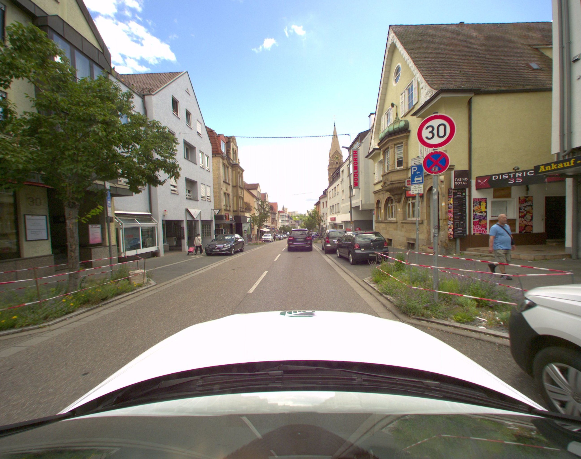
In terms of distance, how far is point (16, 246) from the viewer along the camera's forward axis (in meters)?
7.20

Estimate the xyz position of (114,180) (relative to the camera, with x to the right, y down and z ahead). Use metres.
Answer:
(-4.92, -1.28, 5.95)

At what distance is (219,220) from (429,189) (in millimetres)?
21115

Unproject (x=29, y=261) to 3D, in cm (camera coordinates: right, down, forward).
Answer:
(-891, 110, 732)

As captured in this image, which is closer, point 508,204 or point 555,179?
point 555,179

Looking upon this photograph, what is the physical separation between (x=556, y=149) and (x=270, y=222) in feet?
221

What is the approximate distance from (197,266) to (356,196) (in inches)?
723

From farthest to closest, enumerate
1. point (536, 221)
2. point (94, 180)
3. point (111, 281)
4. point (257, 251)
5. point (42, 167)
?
point (257, 251) → point (536, 221) → point (111, 281) → point (94, 180) → point (42, 167)

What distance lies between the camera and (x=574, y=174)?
7.59m

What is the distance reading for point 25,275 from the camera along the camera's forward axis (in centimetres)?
717

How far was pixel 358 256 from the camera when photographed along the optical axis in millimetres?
9145

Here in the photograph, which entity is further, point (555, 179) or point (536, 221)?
point (536, 221)

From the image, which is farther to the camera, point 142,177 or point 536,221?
point 536,221

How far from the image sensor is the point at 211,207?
22.4 metres

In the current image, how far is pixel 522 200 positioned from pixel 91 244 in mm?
20432

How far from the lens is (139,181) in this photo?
5.94 meters

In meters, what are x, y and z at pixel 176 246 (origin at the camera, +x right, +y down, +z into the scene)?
(-12.49, 1.90, 23.00)

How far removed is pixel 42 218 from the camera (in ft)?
25.3

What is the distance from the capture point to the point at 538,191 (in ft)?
33.1

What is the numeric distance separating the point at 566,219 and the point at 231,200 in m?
28.4

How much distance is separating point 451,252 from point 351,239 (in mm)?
4889

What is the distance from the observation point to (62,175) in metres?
5.38

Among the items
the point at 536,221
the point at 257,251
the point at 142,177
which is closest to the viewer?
the point at 142,177
